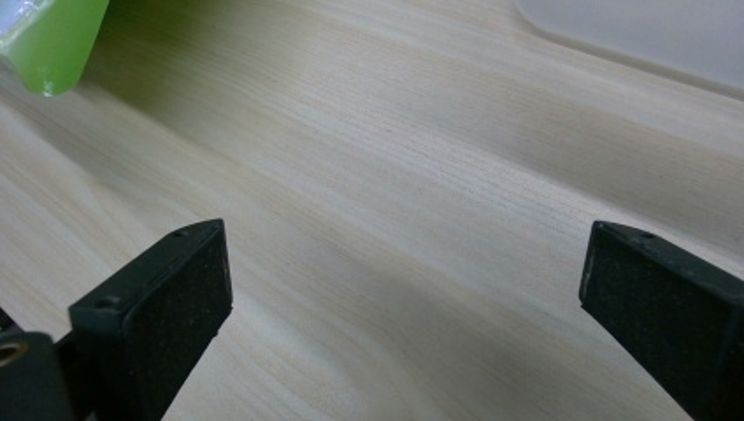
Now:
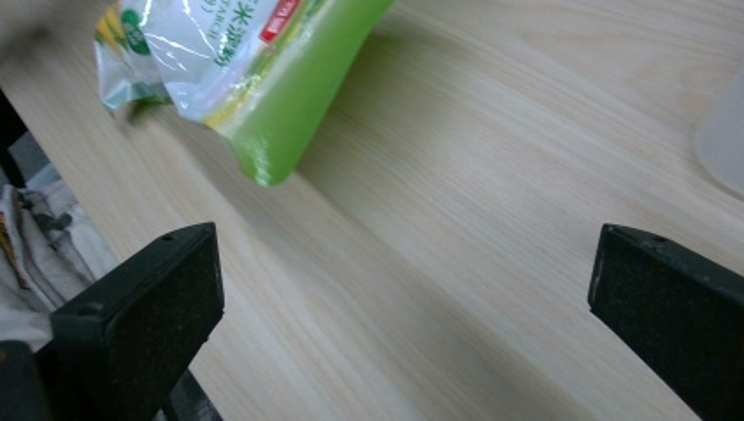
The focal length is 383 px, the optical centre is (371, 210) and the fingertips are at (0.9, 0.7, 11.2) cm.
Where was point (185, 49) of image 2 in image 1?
out of view
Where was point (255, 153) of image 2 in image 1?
[38, 69]
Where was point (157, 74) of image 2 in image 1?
out of view
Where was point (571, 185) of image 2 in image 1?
[410, 63]
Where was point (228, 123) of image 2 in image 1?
[7, 41]
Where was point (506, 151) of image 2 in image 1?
[345, 45]
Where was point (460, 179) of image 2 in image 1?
[304, 81]
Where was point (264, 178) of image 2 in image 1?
[49, 87]
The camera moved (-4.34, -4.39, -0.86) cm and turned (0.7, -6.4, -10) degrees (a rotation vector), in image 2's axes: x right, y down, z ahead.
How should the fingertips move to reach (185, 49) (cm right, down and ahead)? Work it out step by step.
Same point in image 1: out of view, so can't triangulate
Depth by eye ≈ 19.7 cm
Right of the camera = (x − centre x) × depth ÷ focal length = (185 − 371) × 19.7 ÷ 383 = -9.6 cm
Down from the camera = (y − centre y) × depth ÷ focal length = (49 − 210) × 19.7 ÷ 383 = -8.3 cm
From the fingertips = (right, down, depth) − fingertips = (-9.6, -8.3, 19.7) − (0.9, 0.7, 11.2) = (-10.5, -9.0, 8.5) cm
Is that point where the fingertips would close? no
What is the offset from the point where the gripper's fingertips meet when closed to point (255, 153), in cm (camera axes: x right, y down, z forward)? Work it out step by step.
Same point in image 1: (38, 69)
Lens distortion: small
With the camera's turn undone = (38, 69) rotated by (-0.7, 6.4, 10) degrees = (134, 38)
Disparity in x = 134 − 255 = -121 px
Pixels from centre = 134 − 371 = -237 px
Depth = (focal length × move right − pixels from centre × move ahead) ÷ disparity = (383 × (-4.34) − (-237) × (-0.86)) ÷ (-121) = (-1662.22 − 203.82) ÷ (-121) = -1866.04 ÷ (-121) = 15.4 cm
Right of the camera = (x − centre x) × depth ÷ focal length = (255 − 371) × 15.4 ÷ 383 = -4.7 cm
Down from the camera = (y − centre y) × depth ÷ focal length = (153 − 210) × 15.4 ÷ 383 = -2.3 cm
From the fingertips = (right, down, depth) − fingertips = (-4.7, -2.3, 15.4) − (0.9, 0.7, 11.2) = (-5.6, -3.0, 4.2) cm
Is that point where the fingertips would close? no
